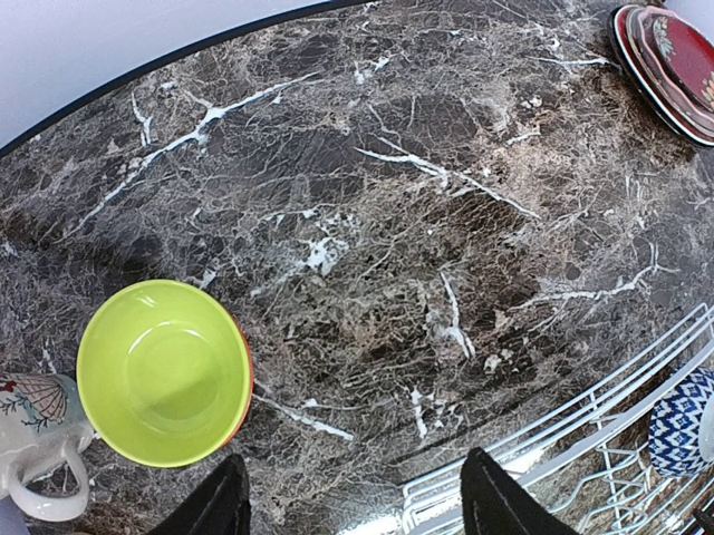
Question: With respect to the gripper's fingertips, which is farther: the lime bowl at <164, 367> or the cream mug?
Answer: the cream mug

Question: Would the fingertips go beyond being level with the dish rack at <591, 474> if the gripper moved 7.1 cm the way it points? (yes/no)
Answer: no

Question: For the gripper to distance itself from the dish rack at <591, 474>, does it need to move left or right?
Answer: left

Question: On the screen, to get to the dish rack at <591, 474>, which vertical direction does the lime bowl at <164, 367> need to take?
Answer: down

